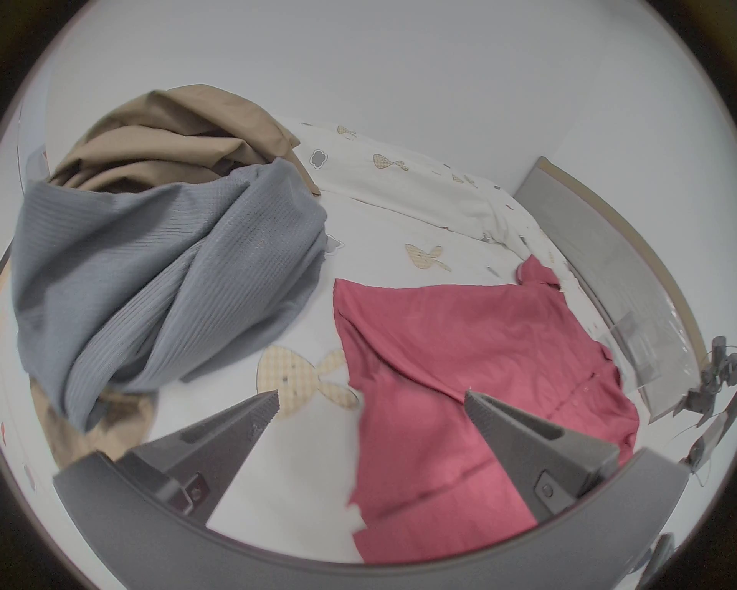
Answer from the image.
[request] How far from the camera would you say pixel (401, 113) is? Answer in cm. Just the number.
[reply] 60.3
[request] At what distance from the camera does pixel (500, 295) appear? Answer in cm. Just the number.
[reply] 25.0
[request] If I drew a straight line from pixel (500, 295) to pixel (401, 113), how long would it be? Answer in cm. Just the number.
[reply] 79.5
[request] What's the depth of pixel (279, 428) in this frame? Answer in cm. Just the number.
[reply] 11.8
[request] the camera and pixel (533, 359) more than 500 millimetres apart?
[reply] No
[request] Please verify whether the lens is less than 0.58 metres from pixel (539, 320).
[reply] Yes
